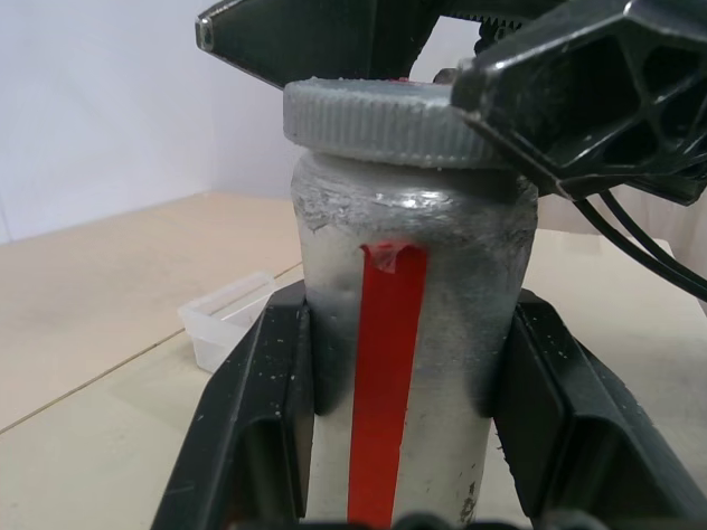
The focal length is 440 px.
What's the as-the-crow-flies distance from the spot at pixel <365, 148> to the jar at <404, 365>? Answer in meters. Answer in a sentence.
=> The distance from the spot at pixel <365, 148> to the jar at <404, 365> is 0.034m.
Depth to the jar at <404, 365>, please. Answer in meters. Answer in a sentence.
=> The distance from the camera to the jar at <404, 365> is 0.070m.
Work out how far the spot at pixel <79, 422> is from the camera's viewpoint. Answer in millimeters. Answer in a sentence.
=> The spot at pixel <79, 422> lies at roughly 253mm from the camera.
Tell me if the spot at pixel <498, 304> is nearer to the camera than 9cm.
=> yes
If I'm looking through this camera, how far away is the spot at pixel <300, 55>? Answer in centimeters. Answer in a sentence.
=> The range from the camera to the spot at pixel <300, 55> is 9.5cm.
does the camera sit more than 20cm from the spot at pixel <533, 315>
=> no
